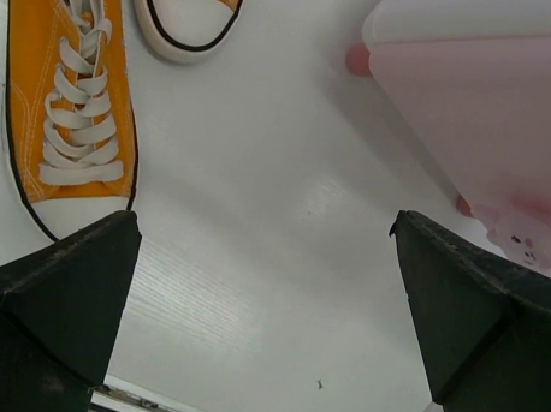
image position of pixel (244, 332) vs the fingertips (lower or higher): lower
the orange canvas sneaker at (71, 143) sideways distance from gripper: left by 13.0 centimeters
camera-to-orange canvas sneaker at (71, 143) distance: 29.9 centimeters
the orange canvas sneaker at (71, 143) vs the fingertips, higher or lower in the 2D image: higher
